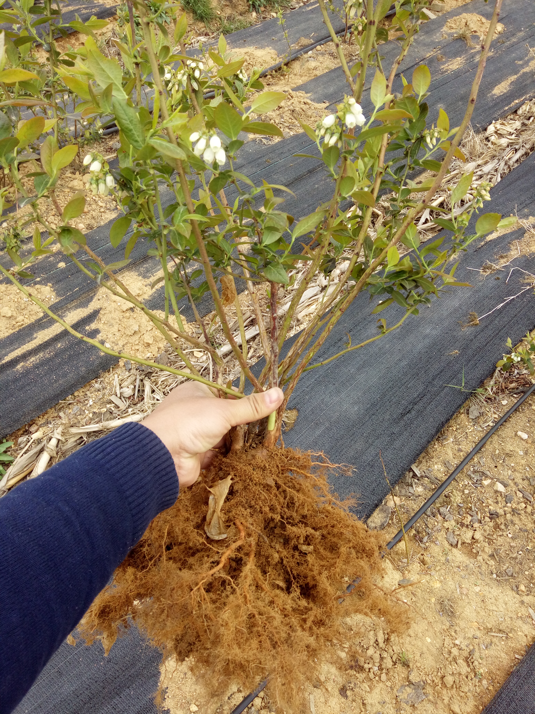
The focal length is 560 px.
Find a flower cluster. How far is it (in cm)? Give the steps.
Position in the image: (345, 117)
Edges: (318, 138), (359, 104)
Span in the image = sqrt((359 - 318)^2 + (138 - 104)^2) = 53 px
True span: about 4.3 cm
Distance = focal length * true span / span in the image = 560 * 4.3 / 53 = 45.4 cm
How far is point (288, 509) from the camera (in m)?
0.676
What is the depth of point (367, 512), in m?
0.882
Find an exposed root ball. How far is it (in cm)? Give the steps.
Position in the image: (249, 577)
Edges: (83, 635), (377, 535)
Span in the image = sqrt((377 - 83)^2 + (635 - 535)^2) = 311 px
True span: about 35.8 cm
Distance = focal length * true span / span in the image = 560 * 35.8 / 311 = 64.5 cm
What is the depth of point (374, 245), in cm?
61.1
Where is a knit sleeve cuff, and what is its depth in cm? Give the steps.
Position in the image: (138, 470)
Edges: (118, 427), (158, 512)
Span in the image = sqrt((158 - 118)^2 + (512 - 427)^2) = 94 px
True span: about 10.0 cm
Distance = focal length * true span / span in the image = 560 * 10.0 / 94 = 59.6 cm
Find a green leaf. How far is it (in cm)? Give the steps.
Position in the image: (105, 70)
Edges: (85, 41), (125, 100)
Span in the image = sqrt((125 - 85)^2 + (100 - 41)^2) = 71 px
True span: about 5.4 cm
Distance = focal length * true span / span in the image = 560 * 5.4 / 71 = 42.6 cm
